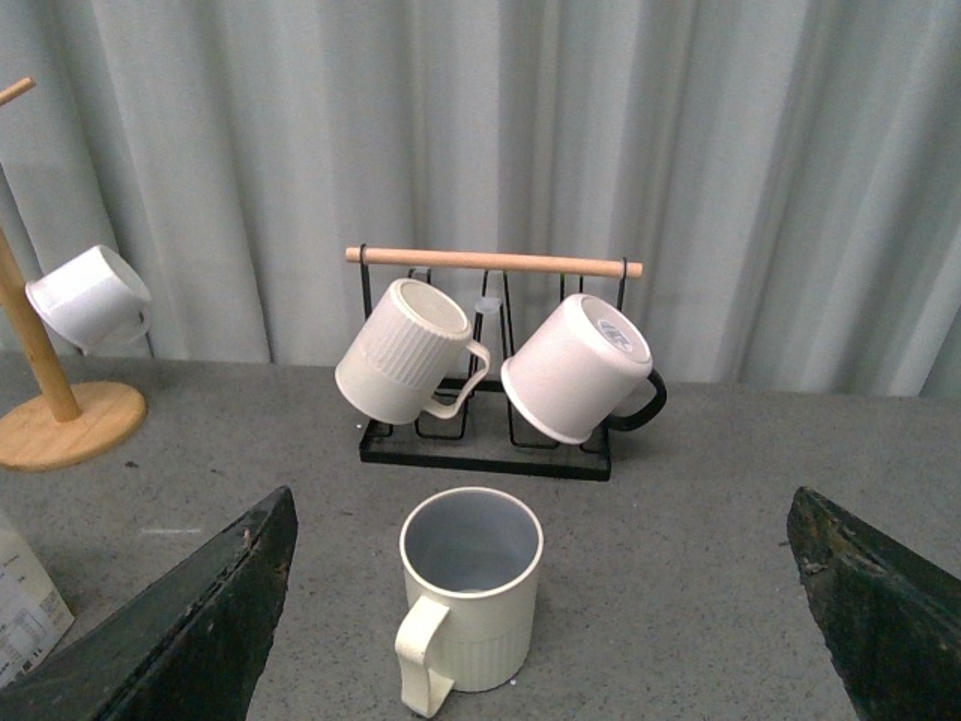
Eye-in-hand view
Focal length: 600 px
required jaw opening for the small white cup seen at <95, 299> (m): 0.086
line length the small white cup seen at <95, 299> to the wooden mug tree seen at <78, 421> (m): 0.145
